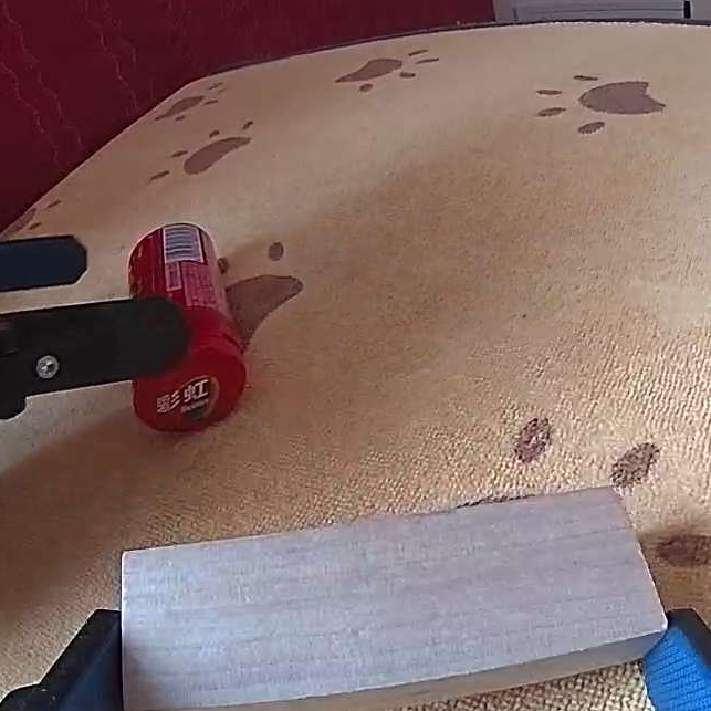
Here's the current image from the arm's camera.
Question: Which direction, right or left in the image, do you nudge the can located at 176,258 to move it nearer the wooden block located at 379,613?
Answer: right

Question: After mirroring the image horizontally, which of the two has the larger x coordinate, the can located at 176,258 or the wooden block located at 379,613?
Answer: the can

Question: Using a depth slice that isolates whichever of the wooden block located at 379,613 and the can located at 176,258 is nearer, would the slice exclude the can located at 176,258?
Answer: yes

